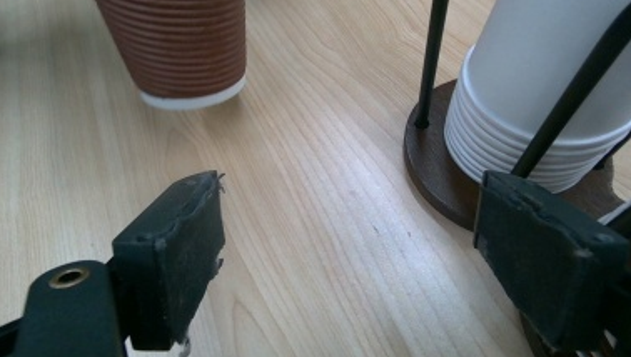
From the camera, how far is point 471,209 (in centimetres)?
18.1

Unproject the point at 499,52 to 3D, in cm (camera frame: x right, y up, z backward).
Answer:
(7.2, 4.9, -14.0)

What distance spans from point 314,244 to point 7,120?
252 mm

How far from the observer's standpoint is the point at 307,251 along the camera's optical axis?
0.629 ft

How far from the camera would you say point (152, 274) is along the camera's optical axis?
2.63 inches

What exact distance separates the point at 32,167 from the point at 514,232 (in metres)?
0.285

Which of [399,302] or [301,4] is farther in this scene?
[301,4]

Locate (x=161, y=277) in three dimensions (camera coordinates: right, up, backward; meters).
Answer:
(-0.028, -0.018, -0.067)

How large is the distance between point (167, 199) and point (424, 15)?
0.871ft

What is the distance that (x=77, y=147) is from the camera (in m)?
0.247

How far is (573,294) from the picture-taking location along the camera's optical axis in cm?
6.4

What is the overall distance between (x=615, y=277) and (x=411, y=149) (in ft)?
0.482

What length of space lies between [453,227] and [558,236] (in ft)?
0.415

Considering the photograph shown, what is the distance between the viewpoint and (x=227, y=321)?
17.8cm

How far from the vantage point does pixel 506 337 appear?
0.161m

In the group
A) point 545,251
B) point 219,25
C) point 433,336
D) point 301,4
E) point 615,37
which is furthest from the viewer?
point 301,4

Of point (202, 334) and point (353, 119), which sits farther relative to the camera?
point (353, 119)

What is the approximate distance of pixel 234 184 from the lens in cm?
21.8

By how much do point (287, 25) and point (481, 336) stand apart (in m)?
0.253

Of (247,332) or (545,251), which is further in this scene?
(247,332)

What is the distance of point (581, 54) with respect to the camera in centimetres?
11.5

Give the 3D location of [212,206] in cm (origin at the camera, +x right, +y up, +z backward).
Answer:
(-2.6, -0.7, -9.2)

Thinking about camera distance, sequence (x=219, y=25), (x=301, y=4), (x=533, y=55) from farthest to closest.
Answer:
1. (x=301, y=4)
2. (x=219, y=25)
3. (x=533, y=55)
